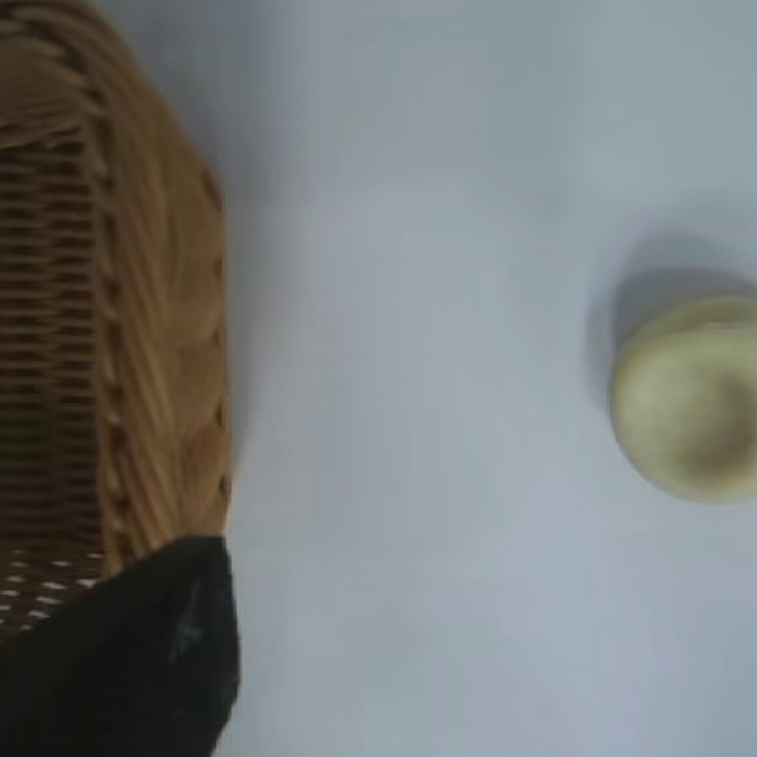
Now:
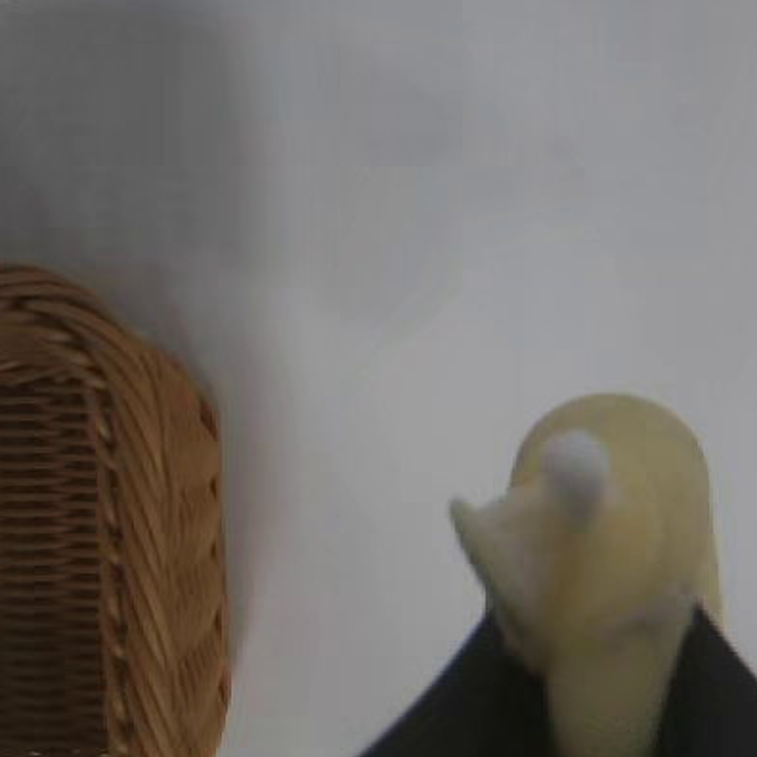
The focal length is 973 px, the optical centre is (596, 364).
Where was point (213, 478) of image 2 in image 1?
[216, 260]
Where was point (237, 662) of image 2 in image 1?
[238, 467]
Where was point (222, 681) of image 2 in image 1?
[223, 479]
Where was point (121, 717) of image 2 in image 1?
[116, 491]
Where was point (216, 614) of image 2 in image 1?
[218, 410]
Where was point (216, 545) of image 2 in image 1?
[219, 337]
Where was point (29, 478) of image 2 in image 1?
[14, 255]
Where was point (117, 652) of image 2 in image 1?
[112, 420]
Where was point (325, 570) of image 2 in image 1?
[336, 374]
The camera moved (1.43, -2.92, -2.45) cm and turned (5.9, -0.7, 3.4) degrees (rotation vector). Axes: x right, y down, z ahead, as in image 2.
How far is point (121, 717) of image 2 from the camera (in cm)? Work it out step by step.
Match in image 1: (116, 491)
Lens distortion: small
Without the rotation = (116, 491) rotated by (-5.9, 0.7, -3.4) degrees = (133, 622)
Parallax in y = 622 − 717 = -95 px
Pixels from centre = 622 − 364 = 258 px
Depth = (focal length × move down − pixels from centre × move ahead) / parallax = (973 × (-2.92) − 258 × (-2.45)) / (-95) = (-2841.16 − (-632.1)) / (-95) = -2209.06 / (-95) = 23.3 cm
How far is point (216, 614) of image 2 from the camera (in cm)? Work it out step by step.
Match in image 1: (218, 410)
Lens distortion: small
Without the rotation = (218, 410) rotated by (-5.9, 0.7, -3.4) degrees = (234, 533)
Parallax in y = 533 − 614 = -81 px
Pixels from centre = 533 − 364 = 169 px
Depth = (focal length × move down − pixels from centre × move ahead) / parallax = (973 × (-2.92) − 169 × (-2.45)) / (-81) = (-2841.16 − (-414.05)) / (-81) = -2427.11 / (-81) = 30.0 cm
